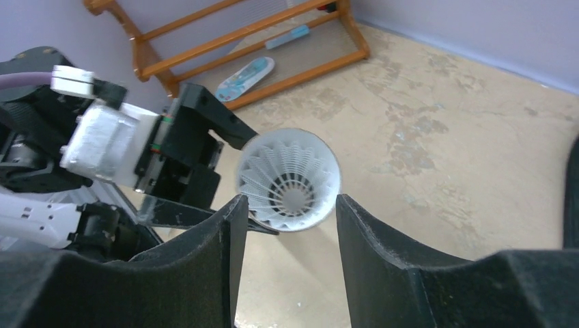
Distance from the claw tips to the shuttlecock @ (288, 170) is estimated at 4cm.
